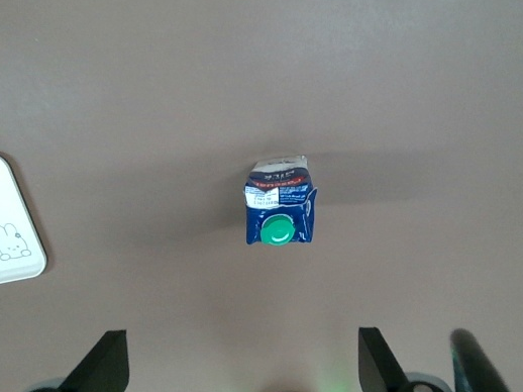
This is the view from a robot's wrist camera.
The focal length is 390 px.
the milk located at [280, 214] distance along gripper axis: 23.2 centimeters
up-down alignment to the milk located at [280, 214], tool frame: Up: 1.1 centimeters
sideways move to the milk located at [280, 214]: Right: 2.4 centimeters
